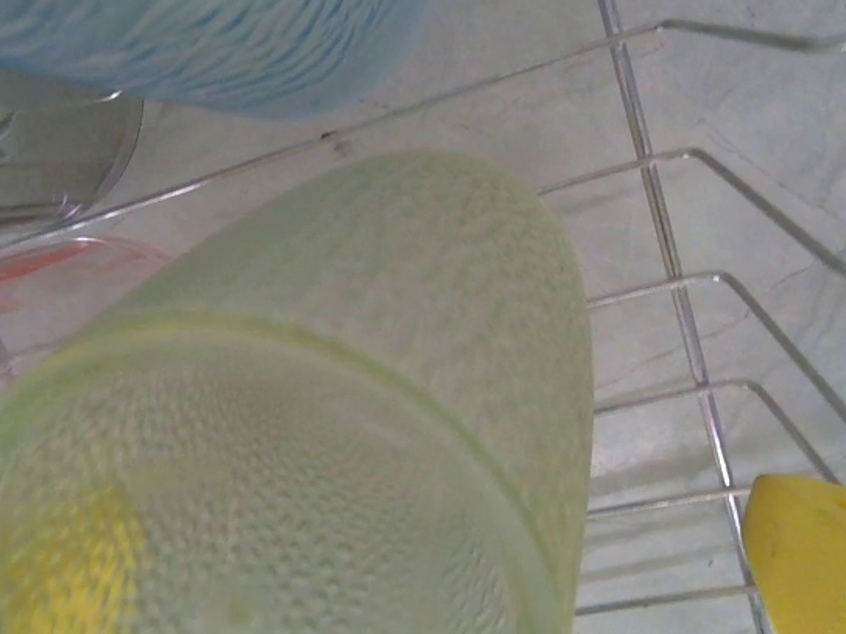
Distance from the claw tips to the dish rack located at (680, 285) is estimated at 11.9 centimetres.
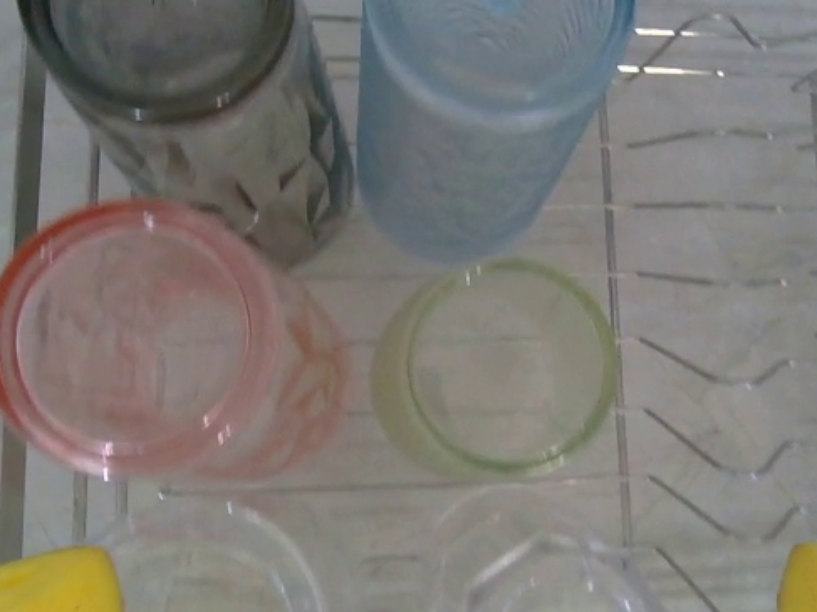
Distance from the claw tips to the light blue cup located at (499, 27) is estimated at 12.3 centimetres.
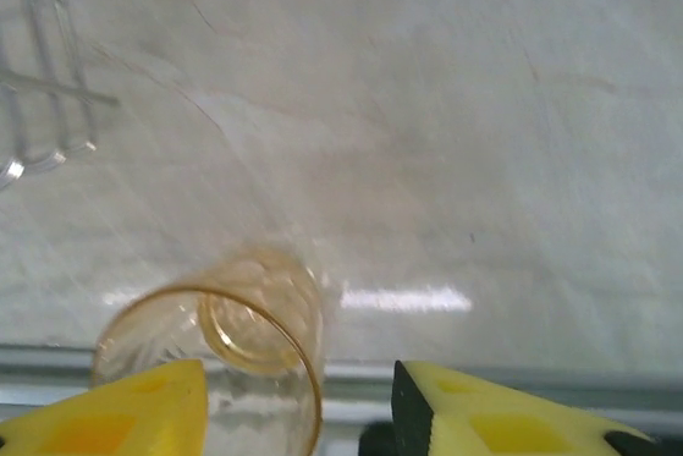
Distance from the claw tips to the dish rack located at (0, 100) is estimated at 21.2 centimetres.
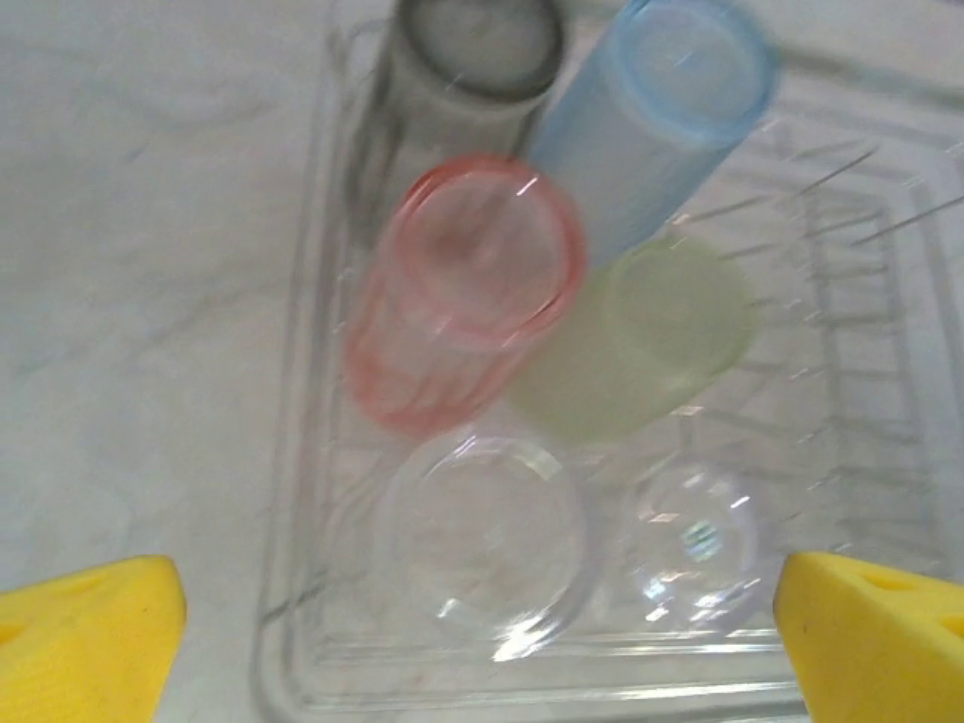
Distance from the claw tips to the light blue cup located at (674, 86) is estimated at 19.0 centimetres.
